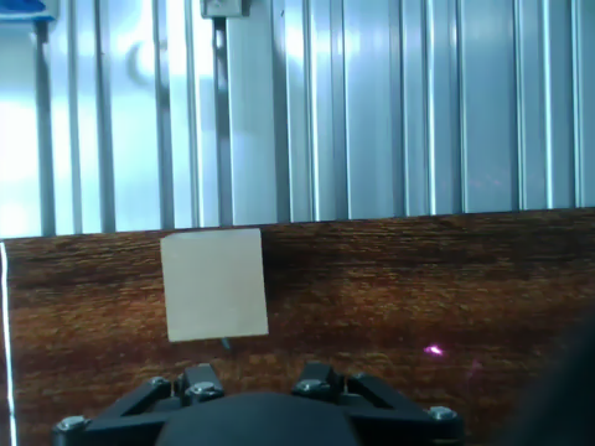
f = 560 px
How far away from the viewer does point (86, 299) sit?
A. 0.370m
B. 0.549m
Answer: A
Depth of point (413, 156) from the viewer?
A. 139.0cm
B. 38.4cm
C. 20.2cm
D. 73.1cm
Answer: B
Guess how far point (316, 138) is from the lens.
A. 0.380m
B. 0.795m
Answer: A
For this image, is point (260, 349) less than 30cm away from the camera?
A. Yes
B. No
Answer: B
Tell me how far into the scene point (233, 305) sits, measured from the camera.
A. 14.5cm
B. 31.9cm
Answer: B
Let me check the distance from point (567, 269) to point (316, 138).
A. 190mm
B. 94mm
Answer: A
